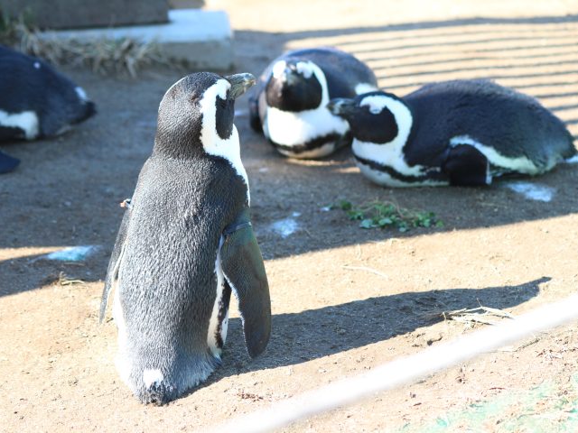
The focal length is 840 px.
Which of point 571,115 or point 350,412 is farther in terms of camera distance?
point 571,115

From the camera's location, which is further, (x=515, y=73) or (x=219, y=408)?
(x=515, y=73)

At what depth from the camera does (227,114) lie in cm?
294

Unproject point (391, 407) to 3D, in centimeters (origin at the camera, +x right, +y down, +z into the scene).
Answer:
(31, 58, 258)

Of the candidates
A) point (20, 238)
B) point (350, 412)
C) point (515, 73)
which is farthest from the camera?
point (515, 73)

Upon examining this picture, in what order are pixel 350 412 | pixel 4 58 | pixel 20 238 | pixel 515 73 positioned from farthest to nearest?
pixel 515 73 > pixel 4 58 > pixel 20 238 > pixel 350 412

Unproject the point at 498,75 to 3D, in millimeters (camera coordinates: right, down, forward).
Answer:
(1615, -1092, 6508)

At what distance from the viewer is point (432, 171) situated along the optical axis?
14.8 feet

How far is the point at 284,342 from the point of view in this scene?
3061 mm

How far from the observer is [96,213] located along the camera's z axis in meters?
4.43

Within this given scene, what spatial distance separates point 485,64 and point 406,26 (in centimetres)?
140

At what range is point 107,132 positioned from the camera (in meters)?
5.71

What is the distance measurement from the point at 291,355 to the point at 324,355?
117mm

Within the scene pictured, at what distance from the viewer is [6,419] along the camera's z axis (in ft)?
8.91

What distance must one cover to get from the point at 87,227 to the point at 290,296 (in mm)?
1320

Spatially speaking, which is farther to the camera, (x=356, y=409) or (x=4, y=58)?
(x=4, y=58)

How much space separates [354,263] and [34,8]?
4401 mm

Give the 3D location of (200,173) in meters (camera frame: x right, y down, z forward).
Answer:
(-0.30, -0.15, 2.86)

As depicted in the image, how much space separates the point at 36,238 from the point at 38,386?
4.54 ft

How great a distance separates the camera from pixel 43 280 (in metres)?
3.70

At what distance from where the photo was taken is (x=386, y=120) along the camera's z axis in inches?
176

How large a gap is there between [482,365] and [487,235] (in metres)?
1.30

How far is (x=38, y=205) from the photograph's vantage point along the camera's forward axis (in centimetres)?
453
